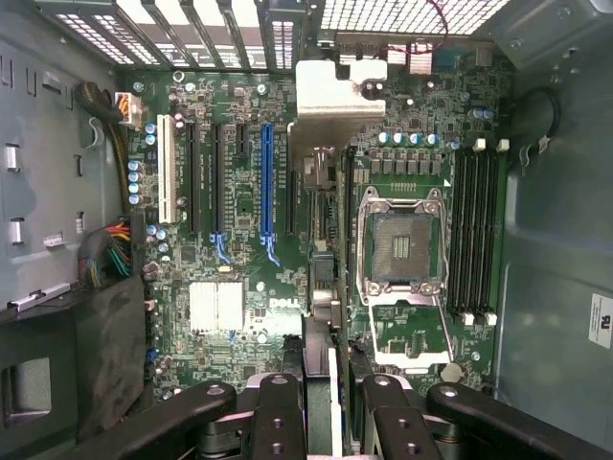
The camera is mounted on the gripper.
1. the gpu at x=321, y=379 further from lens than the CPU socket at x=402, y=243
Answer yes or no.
No
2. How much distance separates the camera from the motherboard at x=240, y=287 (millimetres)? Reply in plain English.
Estimated at 322 mm.
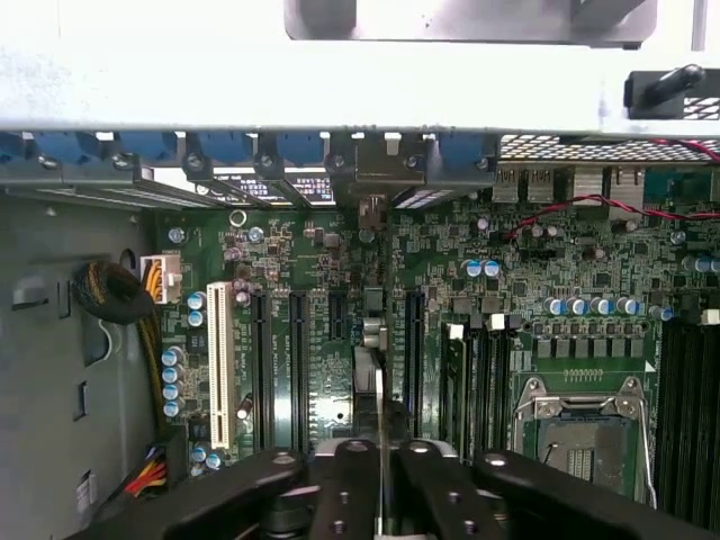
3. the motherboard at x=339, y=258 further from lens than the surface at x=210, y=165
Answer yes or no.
Yes
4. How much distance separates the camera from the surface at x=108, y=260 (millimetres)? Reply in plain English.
Estimated at 198 mm.
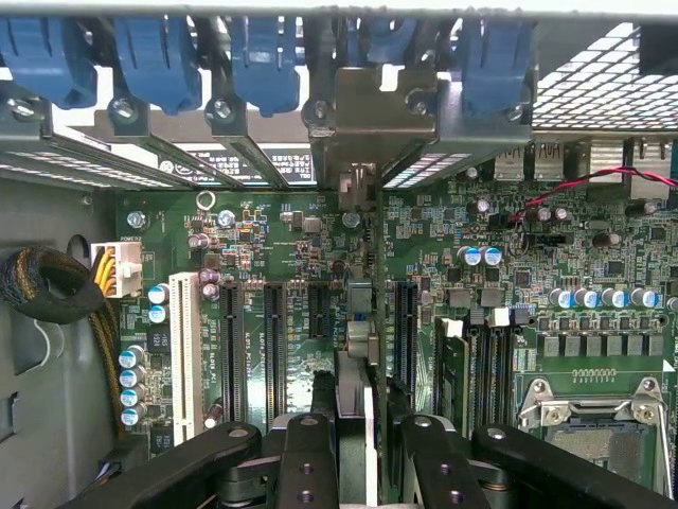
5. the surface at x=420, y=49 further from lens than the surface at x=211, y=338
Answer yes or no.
No
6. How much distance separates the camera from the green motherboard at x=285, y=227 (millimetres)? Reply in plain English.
Estimated at 196 mm.
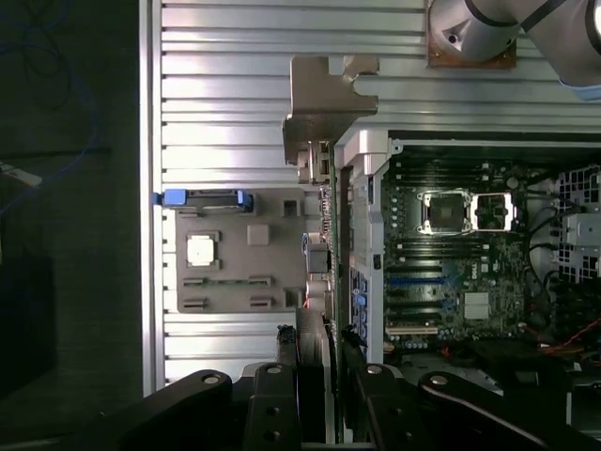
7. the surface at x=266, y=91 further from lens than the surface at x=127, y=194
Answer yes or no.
No
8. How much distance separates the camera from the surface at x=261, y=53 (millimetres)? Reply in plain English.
Estimated at 632 mm.
